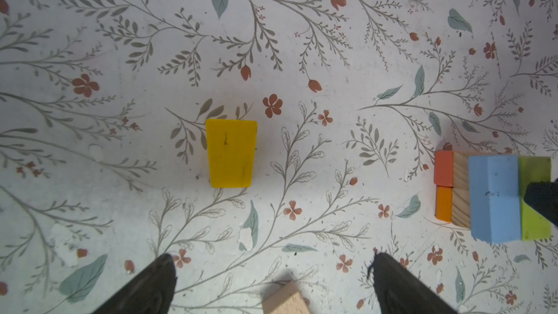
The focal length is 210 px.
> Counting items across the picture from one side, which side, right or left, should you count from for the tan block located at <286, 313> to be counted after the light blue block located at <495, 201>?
Right
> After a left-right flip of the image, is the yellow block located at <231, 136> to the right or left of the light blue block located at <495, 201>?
Right
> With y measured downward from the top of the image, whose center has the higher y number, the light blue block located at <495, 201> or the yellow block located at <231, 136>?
The light blue block
